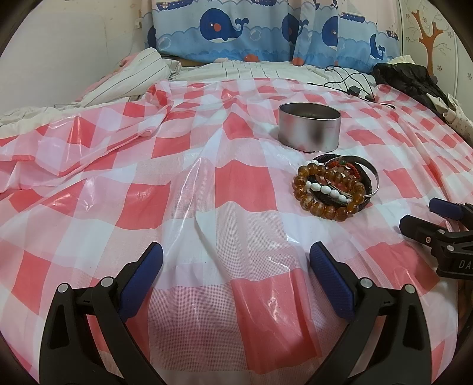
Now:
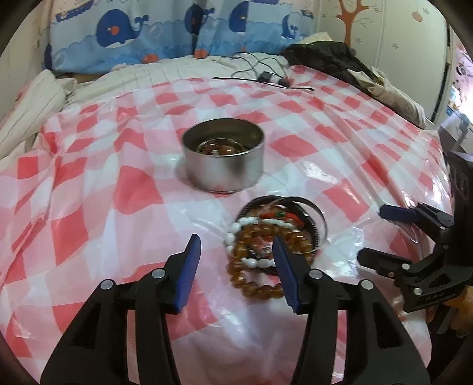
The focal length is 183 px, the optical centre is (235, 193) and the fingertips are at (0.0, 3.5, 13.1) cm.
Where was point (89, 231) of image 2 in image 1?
[192, 145]
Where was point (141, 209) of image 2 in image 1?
[240, 138]
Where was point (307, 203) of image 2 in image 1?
[366, 165]
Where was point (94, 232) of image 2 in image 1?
[197, 145]
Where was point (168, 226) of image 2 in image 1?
[259, 150]
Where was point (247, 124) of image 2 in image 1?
[329, 109]
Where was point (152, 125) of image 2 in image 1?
[254, 102]
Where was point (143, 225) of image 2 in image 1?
[240, 144]
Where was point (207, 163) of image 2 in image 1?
[294, 123]
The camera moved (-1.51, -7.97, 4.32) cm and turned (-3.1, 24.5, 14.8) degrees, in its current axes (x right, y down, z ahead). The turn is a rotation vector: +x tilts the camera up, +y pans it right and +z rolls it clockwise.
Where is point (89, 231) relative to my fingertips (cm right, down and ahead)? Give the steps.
In image 1: (192, 145)
Lens distortion: too large to triangulate
Estimated depth ≈ 12.7 cm
Right of the camera ≈ -13.5 cm
Down from the camera ≈ 3.6 cm
From the fingertips = (right, down, depth) - fingertips = (-13.5, 3.6, 12.7) - (0.0, 3.5, 13.1) = (-13.5, 0.1, -0.4) cm
Is that point where the fingertips would close? no
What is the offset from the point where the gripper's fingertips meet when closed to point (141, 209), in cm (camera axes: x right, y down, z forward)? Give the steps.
In image 1: (240, 138)
Lens distortion: large, but it mostly cancels out here
Without the rotation = (240, 138) rotated by (3.1, -24.5, -14.8) degrees = (139, 132)
Shift in y = 132 - 209 = -77 px
Pixels from centre = 132 - 193 = -61 px
Depth = (focal length × move down - pixels from centre × move ahead) / shift = (183 × (-7.97) - (-61) × 4.32) / (-77) = (-1458.51 - (-263.52)) / (-77) = -1194.99 / (-77) = 15.5 cm
Right of the camera ≈ -8.8 cm
Down from the camera ≈ 1.6 cm
From the fingertips = (right, down, depth) - fingertips = (-8.8, 1.6, 15.5) - (0.0, 3.5, 13.1) = (-8.8, -1.9, 2.4) cm
Is that point where the fingertips would close? no
